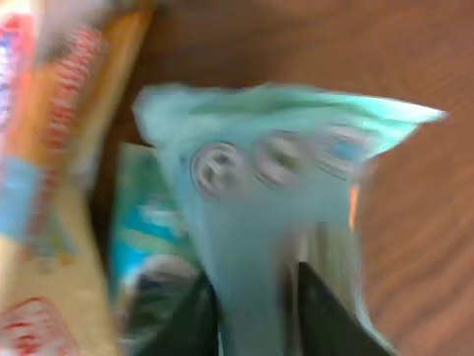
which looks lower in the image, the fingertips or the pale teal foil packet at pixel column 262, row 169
the fingertips

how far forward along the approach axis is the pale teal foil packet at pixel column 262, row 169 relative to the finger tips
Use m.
0.054 meters

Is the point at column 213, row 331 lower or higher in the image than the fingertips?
lower

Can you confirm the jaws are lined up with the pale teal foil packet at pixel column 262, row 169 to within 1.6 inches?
yes

